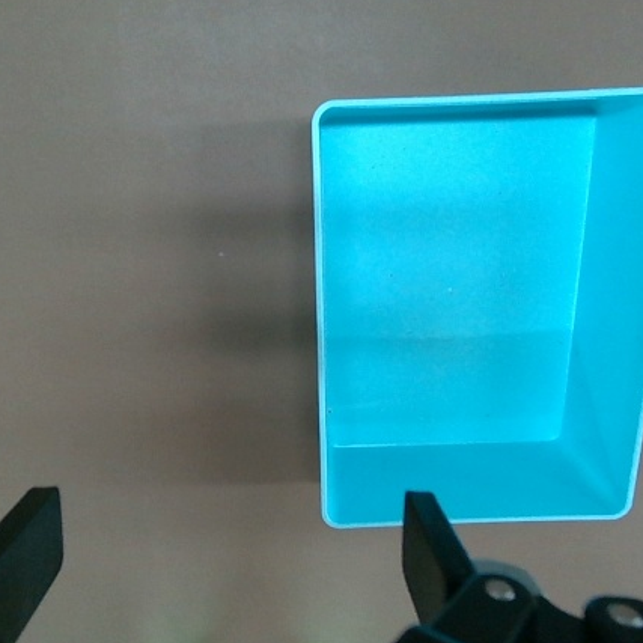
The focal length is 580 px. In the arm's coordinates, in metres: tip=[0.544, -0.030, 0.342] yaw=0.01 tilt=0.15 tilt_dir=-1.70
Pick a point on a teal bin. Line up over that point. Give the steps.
Teal bin: pixel (494, 231)
Where the gripper would land: (267, 258)
Error right in the picture ≈ 0.189 m
Error up in the picture ≈ 0.023 m
Picture right, in the arm's axes = (cos(yaw), sin(yaw)) = (cos(0.01), sin(0.01)) = (1.000, 0.010)
Picture up, in the arm's axes = (-sin(yaw), cos(yaw)) = (-0.010, 1.000)
Move = error right × picture right + error up × picture up = 0.189 × (1.000, 0.010) + 0.023 × (-0.010, 1.000) = (0.189, 0.025) m
Target = tip + move = (0.544, -0.030) + (0.189, 0.025) = (0.733, -0.005) m
Distance to move = √(0.189² + 0.025²) = 0.191 m
Lined up already (within 0.02 m)? 0.191 ≥ 0.02, so no
